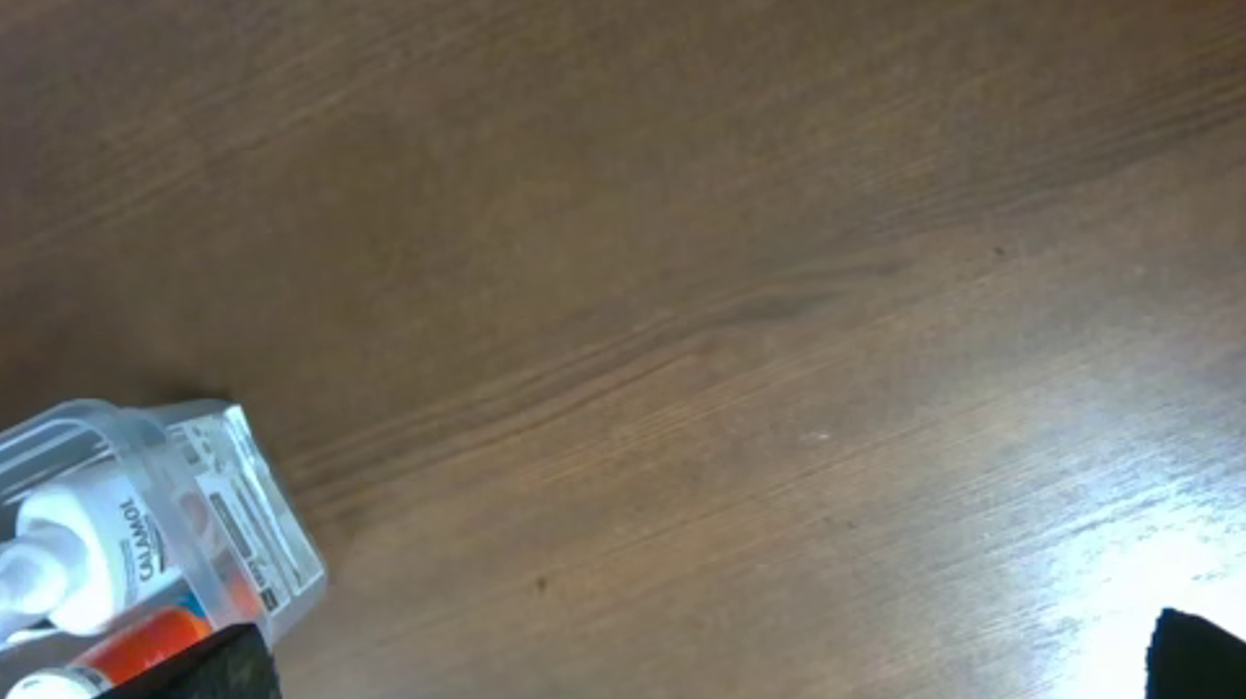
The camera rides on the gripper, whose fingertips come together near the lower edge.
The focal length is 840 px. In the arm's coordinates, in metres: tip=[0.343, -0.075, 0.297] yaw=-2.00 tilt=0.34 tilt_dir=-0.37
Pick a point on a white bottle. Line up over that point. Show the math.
White bottle: pixel (91, 506)
Going straight down, the gripper lands at: (696, 379)
Offset right in the picture ≈ -0.226 m
Offset up in the picture ≈ -0.038 m
Picture right, in the arm's axes = (cos(yaw), sin(yaw)) = (cos(-2.00), sin(-2.00)) = (-0.416, -0.909)
Picture up, in the arm's axes = (-sin(yaw), cos(yaw)) = (0.909, -0.416)
Move = offset right × picture right + offset up × picture up = -0.226 × (-0.416, -0.909) + (-0.038) × (0.909, -0.416) = (0.059, 0.221) m
Target = tip + move = (0.343, -0.075) + (0.059, 0.221) = (0.402, 0.146) m
Distance to move = √(0.059² + 0.221²) = 0.229 m
Lined up before the move (within 0.02 m)? 0.229 ≥ 0.02, so no
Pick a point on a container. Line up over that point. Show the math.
Container: pixel (164, 462)
Going straight down, the gripper lands at: (696, 379)
Offset right in the picture ≈ -0.212 m
Offset up in the picture ≈ -0.027 m
Picture right, in the arm's axes = (cos(yaw), sin(yaw)) = (cos(-2.00), sin(-2.00)) = (-0.416, -0.909)
Picture up, in the arm's axes = (-sin(yaw), cos(yaw)) = (0.909, -0.416)
Move = offset right × picture right + offset up × picture up = -0.212 × (-0.416, -0.909) + (-0.027) × (0.909, -0.416) = (0.064, 0.204) m
Target = tip + move = (0.343, -0.075) + (0.064, 0.204) = (0.407, 0.129) m
Distance to move = √(0.064² + 0.204²) = 0.214 m
Lined up before the move (within 0.02 m)? 0.214 ≥ 0.02, so no
